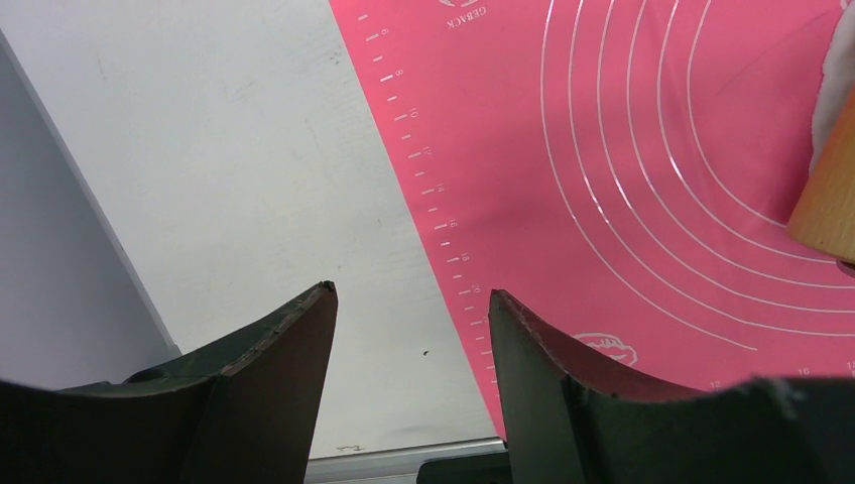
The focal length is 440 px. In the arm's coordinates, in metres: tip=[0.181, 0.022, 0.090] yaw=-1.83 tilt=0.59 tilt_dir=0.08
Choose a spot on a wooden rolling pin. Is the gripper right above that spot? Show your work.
Wooden rolling pin: pixel (821, 226)
Where the gripper would land: (452, 227)
Error right in the image ~ 0.142 m
Error up in the image ~ 0.022 m
Image right, in the arm's axes = (cos(yaw), sin(yaw)) = (cos(-1.83), sin(-1.83)) = (-0.256, -0.967)
Image up, in the arm's axes = (-sin(yaw), cos(yaw)) = (0.967, -0.256)
Move = error right * image right + error up * image up = 0.142 * (-0.256, -0.967) + 0.022 * (0.967, -0.256) = (-0.015, -0.143) m
New position = tip + move = (0.181, 0.022) + (-0.015, -0.143) = (0.166, -0.121) m
Distance to move = sqrt((-0.015)**2 + (-0.143)**2) = 0.144 m
Lined up (within 0.02 m)? 0.144 >= 0.02, so no
